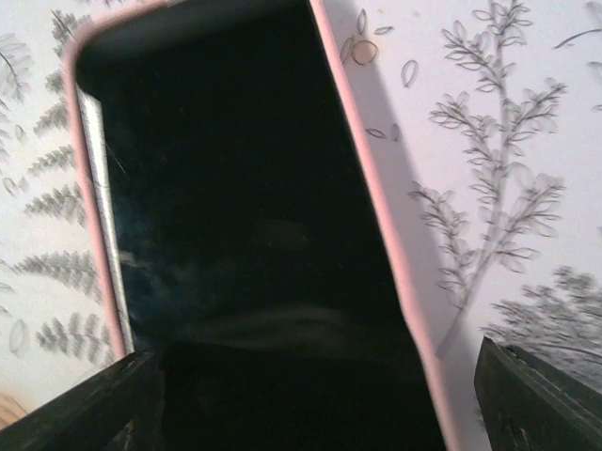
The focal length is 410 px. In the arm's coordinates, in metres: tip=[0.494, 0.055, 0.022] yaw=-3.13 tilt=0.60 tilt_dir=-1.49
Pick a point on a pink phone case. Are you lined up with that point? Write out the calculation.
Pink phone case: pixel (441, 395)
Spot straight below the gripper: (329, 366)
Offset right in the image ≈ 0.028 m
Offset up in the image ≈ -0.006 m
Image right, in the arm's axes = (cos(yaw), sin(yaw)) = (cos(-3.13), sin(-3.13)) = (-1.000, -0.012)
Image up, in the arm's axes = (-sin(yaw), cos(yaw)) = (0.012, -1.000)
Move = offset right × image right + offset up × image up = 0.028 × (-1.000, -0.012) + (-0.006) × (0.012, -1.000) = (-0.028, 0.006) m
Goal = tip + move = (0.494, 0.055) + (-0.028, 0.006) = (0.466, 0.061) m
Length of the move = √((-0.028)² + 0.006²) = 0.029 m
Lined up (within 0.02 m)? 0.029 ≥ 0.02, so no
